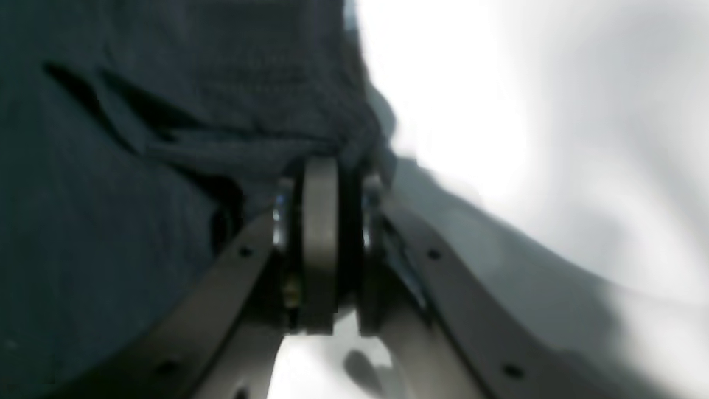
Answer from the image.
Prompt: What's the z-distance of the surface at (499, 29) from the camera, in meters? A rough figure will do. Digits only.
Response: 0.09

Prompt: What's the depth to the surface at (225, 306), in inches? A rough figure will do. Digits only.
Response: 3

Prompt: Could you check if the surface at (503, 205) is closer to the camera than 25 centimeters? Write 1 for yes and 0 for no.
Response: 1

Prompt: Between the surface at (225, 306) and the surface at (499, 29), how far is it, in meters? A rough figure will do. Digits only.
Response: 0.08

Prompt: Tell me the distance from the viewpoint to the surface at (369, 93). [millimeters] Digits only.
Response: 109

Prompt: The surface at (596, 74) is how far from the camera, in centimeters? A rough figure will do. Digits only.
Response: 9

